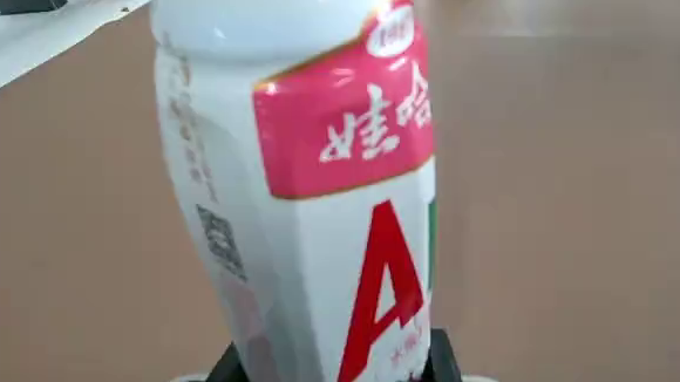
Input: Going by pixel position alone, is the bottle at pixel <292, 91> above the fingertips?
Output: yep
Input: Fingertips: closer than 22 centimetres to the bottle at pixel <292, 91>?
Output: yep
